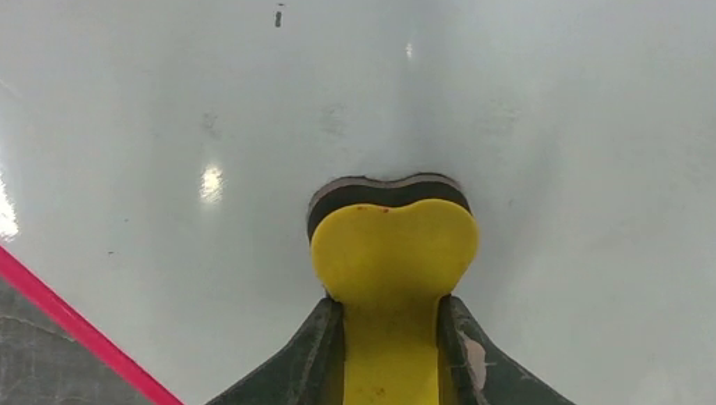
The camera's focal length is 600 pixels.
Is the gap between the camera and the surface at 549,59 smaller than 22cm? True or false?
True

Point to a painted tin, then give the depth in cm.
I can't answer that: there isn't a painted tin in the photo.

Camera-to-surface at 291,324 range? A rough figure will do. Tell me briefly.
16cm.

From where this photo was taken, how far away is the yellow eraser at 393,251? A rough figure will do. Tell me briefly.
Estimated at 14cm.

